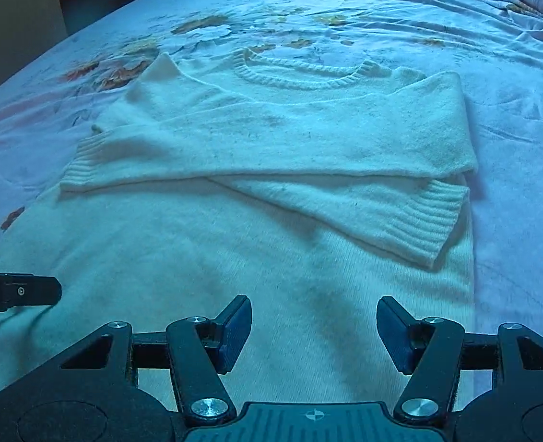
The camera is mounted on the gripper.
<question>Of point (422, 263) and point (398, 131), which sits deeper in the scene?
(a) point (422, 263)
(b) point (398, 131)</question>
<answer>(b)</answer>
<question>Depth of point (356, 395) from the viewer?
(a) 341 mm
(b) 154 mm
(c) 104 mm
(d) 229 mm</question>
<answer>(b)</answer>
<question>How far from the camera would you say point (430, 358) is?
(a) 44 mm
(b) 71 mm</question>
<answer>(b)</answer>
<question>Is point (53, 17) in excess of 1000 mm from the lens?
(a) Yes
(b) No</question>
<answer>(a)</answer>
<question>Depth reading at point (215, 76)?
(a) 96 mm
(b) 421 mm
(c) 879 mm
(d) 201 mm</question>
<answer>(b)</answer>
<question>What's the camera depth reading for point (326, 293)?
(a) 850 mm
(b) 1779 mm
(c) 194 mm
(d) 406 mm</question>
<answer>(c)</answer>
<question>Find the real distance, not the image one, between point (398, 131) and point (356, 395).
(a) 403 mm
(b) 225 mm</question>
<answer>(b)</answer>
